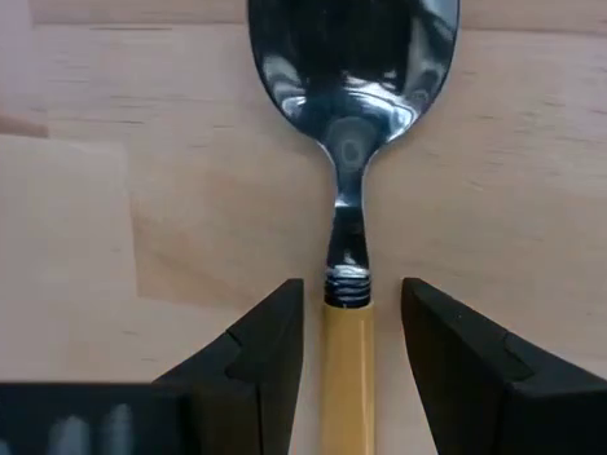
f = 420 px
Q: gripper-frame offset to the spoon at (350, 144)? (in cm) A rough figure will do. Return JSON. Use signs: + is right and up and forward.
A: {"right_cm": 0, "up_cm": 4, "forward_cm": 0}
